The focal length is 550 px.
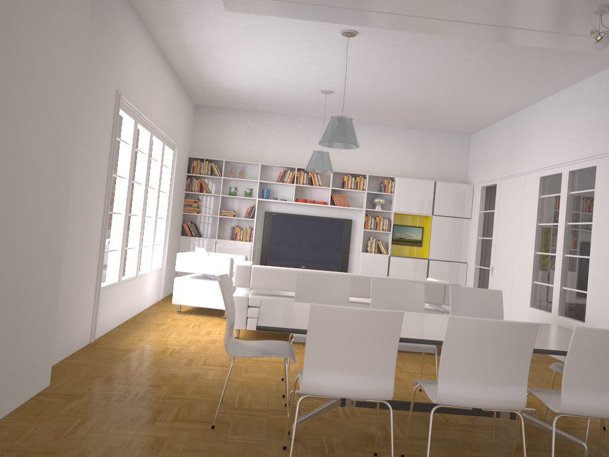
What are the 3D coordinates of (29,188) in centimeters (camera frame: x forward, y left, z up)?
(336, 168, 25)

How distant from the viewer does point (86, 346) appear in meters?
5.27

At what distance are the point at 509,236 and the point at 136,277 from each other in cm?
559

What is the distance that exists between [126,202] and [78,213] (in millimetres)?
1537

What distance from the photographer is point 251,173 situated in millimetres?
10329

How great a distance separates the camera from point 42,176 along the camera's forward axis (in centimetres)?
352

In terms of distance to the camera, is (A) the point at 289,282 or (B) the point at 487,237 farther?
(B) the point at 487,237

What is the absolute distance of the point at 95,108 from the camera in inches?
192

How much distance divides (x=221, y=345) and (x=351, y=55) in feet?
12.3

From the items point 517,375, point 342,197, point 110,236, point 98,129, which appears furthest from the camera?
point 342,197

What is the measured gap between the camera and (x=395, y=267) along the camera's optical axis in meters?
10.2

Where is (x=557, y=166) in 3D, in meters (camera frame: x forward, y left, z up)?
(7.21, -3.35, 0.82)

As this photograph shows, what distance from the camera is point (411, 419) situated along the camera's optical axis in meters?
4.00

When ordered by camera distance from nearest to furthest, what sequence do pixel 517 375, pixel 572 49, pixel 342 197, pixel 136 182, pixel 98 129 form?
pixel 517 375 → pixel 98 129 → pixel 572 49 → pixel 136 182 → pixel 342 197

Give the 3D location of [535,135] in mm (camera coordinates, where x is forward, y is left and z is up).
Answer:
(7940, -3376, 1359)

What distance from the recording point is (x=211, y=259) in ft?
24.8

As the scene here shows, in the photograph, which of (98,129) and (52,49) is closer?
(52,49)

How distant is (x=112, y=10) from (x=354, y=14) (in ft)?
7.41

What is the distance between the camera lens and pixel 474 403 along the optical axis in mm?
2816

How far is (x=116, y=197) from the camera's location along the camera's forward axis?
19.6 ft

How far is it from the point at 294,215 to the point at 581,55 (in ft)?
18.5

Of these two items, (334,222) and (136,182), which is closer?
(136,182)

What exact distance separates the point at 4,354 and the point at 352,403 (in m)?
2.20
